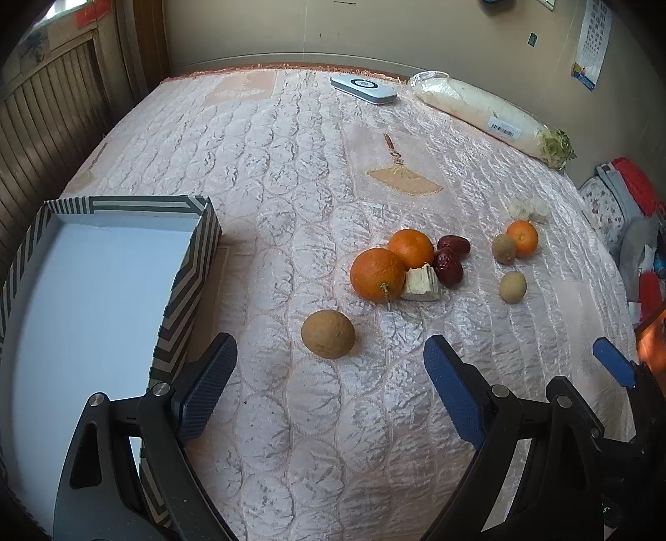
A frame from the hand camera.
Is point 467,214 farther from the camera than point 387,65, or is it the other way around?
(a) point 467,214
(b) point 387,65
b
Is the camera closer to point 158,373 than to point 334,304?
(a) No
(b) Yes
b
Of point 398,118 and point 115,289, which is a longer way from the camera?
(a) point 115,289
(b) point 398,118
b
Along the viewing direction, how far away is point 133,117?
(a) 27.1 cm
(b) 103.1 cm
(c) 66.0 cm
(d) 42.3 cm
a
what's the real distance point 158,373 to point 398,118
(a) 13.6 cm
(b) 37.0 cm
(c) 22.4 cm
b
